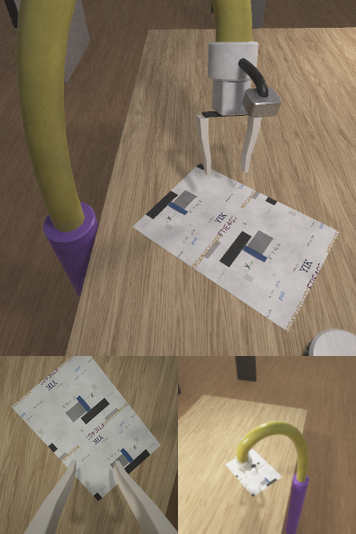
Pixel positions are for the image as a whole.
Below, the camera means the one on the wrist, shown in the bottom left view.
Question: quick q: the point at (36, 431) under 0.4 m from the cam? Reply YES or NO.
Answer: YES

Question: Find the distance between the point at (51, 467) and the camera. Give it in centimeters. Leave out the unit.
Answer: 21.8

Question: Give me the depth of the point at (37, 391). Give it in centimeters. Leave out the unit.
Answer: 20.8

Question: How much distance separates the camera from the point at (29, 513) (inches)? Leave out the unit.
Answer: 8.6

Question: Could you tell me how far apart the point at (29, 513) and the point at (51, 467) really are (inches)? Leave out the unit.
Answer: 4.8

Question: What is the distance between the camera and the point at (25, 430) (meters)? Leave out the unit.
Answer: 0.210

